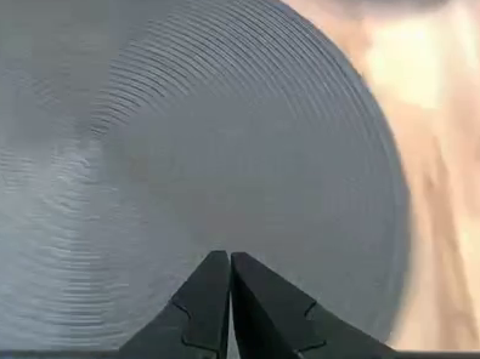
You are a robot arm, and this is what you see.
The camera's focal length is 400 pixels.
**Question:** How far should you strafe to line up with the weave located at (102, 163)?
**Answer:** 0.063 m to the left.

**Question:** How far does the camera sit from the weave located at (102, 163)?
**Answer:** Roughly 0.239 m.

